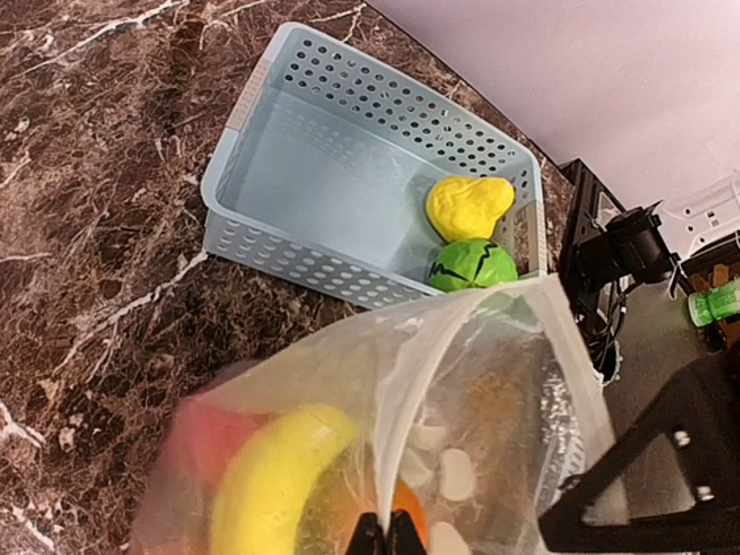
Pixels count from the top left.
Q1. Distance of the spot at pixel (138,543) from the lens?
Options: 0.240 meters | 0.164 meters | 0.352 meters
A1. 0.240 meters

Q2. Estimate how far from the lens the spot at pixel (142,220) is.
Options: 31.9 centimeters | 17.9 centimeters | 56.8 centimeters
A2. 31.9 centimeters

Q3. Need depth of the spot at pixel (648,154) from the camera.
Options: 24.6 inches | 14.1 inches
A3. 24.6 inches

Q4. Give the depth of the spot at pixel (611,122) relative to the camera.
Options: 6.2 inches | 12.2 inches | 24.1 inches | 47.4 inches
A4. 24.1 inches

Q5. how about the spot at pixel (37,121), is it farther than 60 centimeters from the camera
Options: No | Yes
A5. No

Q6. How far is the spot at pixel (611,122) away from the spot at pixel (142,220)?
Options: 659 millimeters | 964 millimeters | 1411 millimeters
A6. 659 millimeters

